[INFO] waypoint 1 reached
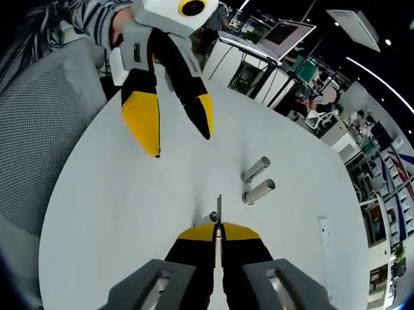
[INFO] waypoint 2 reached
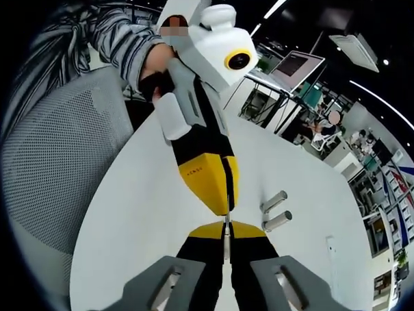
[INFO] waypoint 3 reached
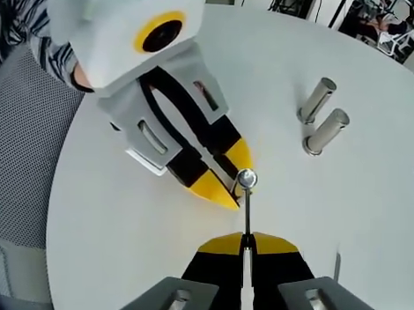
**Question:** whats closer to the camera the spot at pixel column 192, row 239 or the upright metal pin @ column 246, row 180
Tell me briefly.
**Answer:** the upright metal pin @ column 246, row 180

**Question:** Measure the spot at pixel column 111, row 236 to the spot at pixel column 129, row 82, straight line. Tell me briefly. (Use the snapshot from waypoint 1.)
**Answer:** Around 17.8 centimetres, point to point.

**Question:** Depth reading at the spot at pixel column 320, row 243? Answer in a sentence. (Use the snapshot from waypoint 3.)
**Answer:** I'd say 14.9 centimetres.

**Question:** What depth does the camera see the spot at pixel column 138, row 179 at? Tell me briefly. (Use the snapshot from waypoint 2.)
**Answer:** Close to 23.4 centimetres.

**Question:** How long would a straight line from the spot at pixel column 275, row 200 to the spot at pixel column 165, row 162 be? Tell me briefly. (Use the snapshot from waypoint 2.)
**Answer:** Roughly 22.8 centimetres in a straight line.

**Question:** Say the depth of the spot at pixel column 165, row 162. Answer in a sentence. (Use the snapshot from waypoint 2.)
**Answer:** I'd say 28.1 centimetres.

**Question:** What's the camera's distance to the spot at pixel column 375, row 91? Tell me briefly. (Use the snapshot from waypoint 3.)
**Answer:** Roughly 25.1 centimetres.

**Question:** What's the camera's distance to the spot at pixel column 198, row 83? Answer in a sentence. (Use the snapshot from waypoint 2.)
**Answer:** It's about 13.7 centimetres away.

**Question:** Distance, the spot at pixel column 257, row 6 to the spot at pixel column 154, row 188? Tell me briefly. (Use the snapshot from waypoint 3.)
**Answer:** About 197.4 centimetres.

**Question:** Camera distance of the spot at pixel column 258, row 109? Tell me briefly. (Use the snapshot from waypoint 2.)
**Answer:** Estimated at 252.8 centimetres.

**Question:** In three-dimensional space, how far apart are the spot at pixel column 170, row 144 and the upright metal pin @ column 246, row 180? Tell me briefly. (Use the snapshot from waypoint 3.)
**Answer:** Roughly 5.4 centimetres in a straight line.

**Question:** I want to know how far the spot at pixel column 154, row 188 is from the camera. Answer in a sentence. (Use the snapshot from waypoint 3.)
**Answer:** The spot at pixel column 154, row 188 sits about 17.8 centimetres away.

